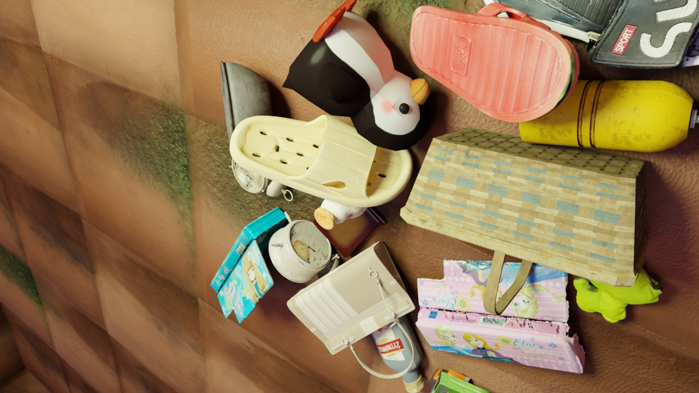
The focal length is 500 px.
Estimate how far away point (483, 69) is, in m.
0.503
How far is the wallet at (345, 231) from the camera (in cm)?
82.5
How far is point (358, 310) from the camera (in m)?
0.773
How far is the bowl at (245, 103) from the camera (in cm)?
78.9
